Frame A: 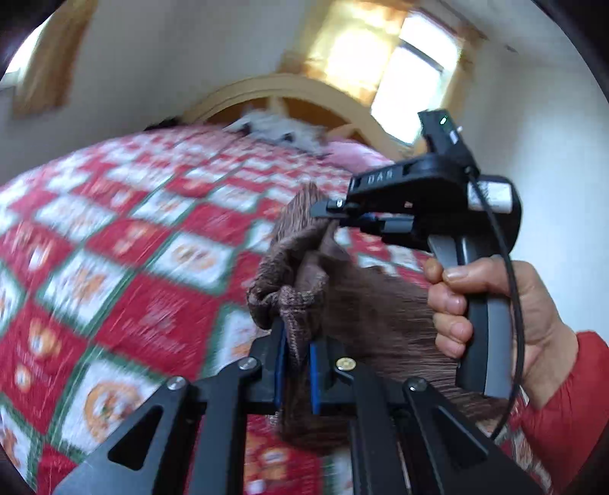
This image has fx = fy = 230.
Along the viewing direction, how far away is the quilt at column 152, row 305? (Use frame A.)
17.5 centimeters.
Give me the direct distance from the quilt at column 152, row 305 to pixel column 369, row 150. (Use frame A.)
Roughly 153.7 centimeters.
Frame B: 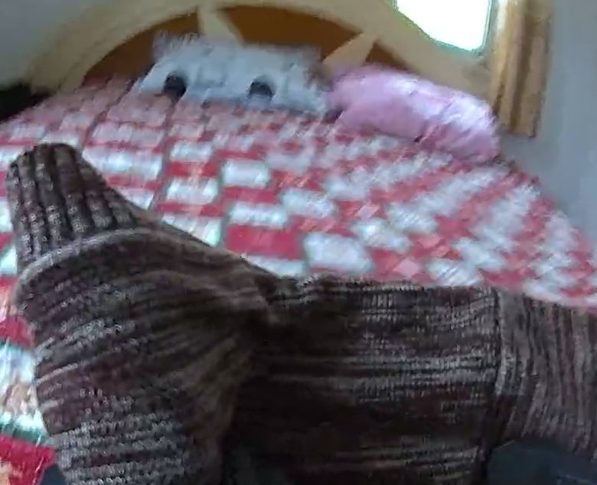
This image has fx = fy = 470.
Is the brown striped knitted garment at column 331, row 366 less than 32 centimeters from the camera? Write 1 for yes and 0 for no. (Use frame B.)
1
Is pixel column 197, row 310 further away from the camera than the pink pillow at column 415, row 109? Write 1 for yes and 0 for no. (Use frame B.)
0
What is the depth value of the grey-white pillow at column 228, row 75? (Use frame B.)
The camera is 141.1 centimeters from the grey-white pillow at column 228, row 75.
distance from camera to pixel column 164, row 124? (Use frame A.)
Around 126.7 centimeters.
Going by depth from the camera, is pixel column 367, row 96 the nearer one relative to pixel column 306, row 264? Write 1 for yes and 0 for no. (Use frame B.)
0
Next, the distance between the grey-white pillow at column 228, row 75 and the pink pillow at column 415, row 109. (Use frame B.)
It comes to 59.9 centimeters.
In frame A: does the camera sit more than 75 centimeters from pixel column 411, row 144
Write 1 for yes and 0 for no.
1
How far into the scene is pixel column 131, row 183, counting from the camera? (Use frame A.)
About 33.0 centimeters from the camera.
